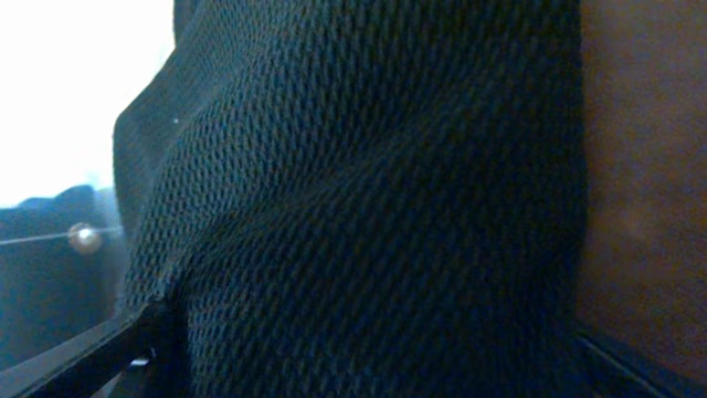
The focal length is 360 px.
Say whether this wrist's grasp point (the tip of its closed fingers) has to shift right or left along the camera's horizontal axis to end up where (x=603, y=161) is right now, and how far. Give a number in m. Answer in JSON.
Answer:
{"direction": "right", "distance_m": 0.059}

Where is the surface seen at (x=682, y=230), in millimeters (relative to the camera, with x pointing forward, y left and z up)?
(74, -69, -7)

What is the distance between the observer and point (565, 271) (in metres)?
0.085

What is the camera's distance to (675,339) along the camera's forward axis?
75mm

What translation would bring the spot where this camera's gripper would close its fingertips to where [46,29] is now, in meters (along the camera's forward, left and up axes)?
(0.272, 0.313, 0.208)

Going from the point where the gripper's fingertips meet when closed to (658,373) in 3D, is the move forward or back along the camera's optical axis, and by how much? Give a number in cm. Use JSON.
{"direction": "back", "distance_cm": 3.4}

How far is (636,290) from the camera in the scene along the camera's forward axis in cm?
7.9

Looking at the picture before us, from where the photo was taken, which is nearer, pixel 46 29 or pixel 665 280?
pixel 665 280

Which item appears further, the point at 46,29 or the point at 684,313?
the point at 46,29

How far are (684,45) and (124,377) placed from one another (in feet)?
0.461

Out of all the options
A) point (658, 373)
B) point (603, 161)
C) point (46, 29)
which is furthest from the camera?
point (46, 29)

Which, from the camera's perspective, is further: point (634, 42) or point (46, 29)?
point (46, 29)

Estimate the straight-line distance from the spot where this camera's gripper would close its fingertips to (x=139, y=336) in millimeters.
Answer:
50

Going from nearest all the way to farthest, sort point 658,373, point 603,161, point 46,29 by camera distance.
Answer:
1. point 658,373
2. point 603,161
3. point 46,29

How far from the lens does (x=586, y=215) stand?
0.276ft

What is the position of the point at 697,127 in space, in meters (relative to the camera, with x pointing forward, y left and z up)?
(0.072, -0.070, 0.014)

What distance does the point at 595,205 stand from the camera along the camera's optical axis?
83 millimetres

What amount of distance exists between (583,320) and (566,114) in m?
0.049

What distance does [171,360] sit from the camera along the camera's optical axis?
3.57 inches

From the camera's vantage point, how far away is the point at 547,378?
86mm

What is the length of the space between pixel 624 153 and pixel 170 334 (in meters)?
0.119

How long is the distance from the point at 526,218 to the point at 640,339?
35 millimetres

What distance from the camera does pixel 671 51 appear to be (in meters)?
0.074

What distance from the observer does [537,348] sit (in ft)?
0.277

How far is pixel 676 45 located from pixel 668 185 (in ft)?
0.094

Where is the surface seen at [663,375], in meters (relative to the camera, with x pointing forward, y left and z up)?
(0.060, -0.053, -0.030)
